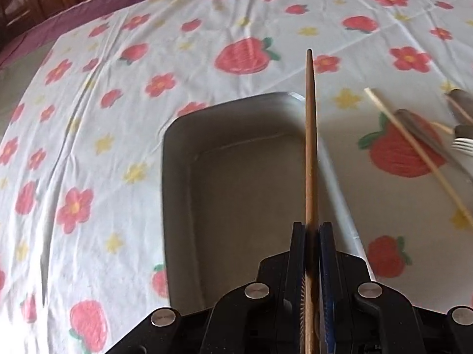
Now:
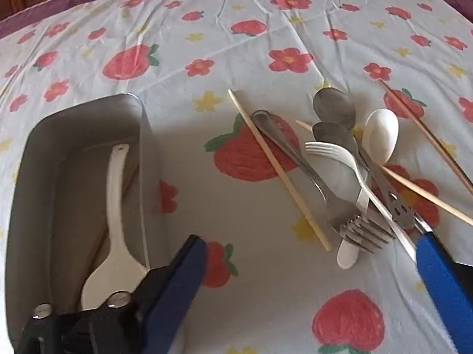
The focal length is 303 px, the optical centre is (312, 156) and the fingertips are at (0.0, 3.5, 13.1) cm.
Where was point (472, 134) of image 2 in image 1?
out of view
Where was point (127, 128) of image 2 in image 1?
[279, 125]
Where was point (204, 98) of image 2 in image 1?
[342, 95]
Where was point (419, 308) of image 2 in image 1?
out of view
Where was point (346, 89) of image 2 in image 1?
[466, 90]
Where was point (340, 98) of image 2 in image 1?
[470, 100]
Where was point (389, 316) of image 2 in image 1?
out of view
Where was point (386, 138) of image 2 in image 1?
out of view
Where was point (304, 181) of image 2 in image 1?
[455, 176]
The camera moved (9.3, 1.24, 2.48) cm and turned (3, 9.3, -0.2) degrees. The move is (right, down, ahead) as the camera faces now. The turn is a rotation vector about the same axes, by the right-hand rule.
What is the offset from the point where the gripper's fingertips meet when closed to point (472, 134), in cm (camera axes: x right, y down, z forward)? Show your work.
Match in image 1: out of view, so can't triangulate
Depth by eye ≈ 31.4 cm
Right of the camera ≈ 18.5 cm
Down from the camera ≈ -2.6 cm
From the fingertips = (right, down, depth) − fingertips = (18.5, -2.6, 31.4) − (0.0, 3.5, 13.1) = (18.5, -6.1, 18.3) cm
Between the fingers? no
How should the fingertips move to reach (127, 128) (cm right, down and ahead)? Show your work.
Match in image 1: (279, 125)
Lens distortion: too large to triangulate
Depth by eye ≈ 24.0 cm
Right of the camera ≈ -16.9 cm
Down from the camera ≈ -2.6 cm
From the fingertips = (right, down, depth) − fingertips = (-16.9, -2.6, 24.0) − (0.0, 3.5, 13.1) = (-16.9, -6.1, 10.9) cm
Between the fingers? no
